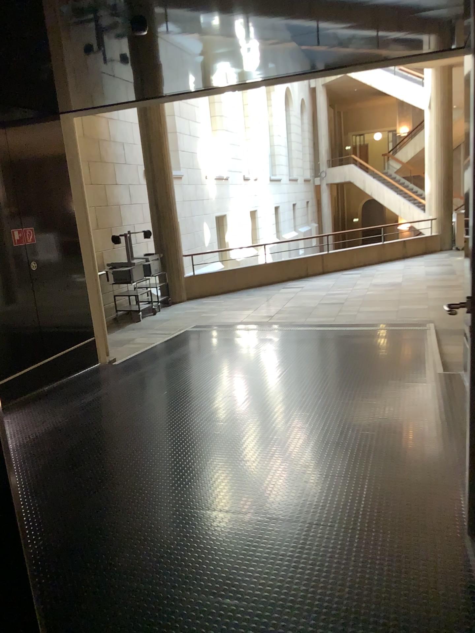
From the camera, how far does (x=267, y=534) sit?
8.26ft

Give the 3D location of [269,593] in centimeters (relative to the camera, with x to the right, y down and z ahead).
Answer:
(13, 114, 211)

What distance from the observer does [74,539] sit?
256cm

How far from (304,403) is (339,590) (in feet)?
7.29

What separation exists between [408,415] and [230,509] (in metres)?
1.67

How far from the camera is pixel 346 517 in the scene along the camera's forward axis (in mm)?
2623

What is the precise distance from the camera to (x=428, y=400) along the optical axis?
4020 millimetres

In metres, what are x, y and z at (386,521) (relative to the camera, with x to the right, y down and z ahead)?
(0.73, 1.03, 2.55)

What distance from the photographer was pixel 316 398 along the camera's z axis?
4.34 m

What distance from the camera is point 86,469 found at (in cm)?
333

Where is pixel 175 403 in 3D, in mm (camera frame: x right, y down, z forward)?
(-507, 781, 4391)

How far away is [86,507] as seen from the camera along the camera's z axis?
2852mm

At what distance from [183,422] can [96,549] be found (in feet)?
5.36

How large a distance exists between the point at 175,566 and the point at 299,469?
3.63 ft

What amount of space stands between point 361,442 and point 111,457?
167 cm

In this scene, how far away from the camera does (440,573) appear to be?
216 cm

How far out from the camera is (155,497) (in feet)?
9.63
